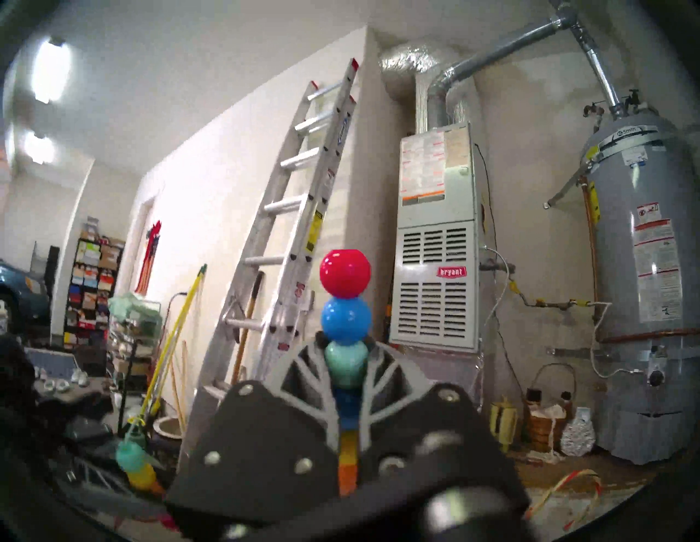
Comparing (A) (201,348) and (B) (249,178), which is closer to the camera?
(A) (201,348)

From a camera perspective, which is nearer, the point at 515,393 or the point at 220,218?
the point at 515,393

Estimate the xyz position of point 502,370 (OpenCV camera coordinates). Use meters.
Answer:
(0.909, 0.611, 1.435)

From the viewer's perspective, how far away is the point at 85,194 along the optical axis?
3.628 meters

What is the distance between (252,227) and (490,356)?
1.404 metres

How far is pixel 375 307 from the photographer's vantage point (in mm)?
1585

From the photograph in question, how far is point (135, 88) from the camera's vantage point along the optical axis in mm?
2336

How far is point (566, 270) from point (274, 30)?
8.717 ft

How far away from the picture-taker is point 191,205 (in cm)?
257.7

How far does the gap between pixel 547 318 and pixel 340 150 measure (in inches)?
58.98

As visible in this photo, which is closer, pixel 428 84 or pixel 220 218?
pixel 428 84

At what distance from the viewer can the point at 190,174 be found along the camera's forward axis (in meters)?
2.811

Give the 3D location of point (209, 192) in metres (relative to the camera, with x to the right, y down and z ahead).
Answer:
(-1.280, -0.683, 2.403)

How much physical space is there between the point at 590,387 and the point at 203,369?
179.9 centimetres

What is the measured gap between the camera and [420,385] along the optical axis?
81mm

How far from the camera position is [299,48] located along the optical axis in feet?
6.485

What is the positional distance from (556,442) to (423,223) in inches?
43.69

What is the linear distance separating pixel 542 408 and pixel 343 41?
2.630 meters

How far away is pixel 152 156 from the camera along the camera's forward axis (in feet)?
12.164

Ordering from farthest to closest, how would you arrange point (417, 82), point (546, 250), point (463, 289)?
point (417, 82) → point (546, 250) → point (463, 289)

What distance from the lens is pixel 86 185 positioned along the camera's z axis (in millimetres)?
3642

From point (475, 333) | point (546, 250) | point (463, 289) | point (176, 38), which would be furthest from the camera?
point (176, 38)

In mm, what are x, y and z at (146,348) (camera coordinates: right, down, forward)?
(-1890, 796, 2277)
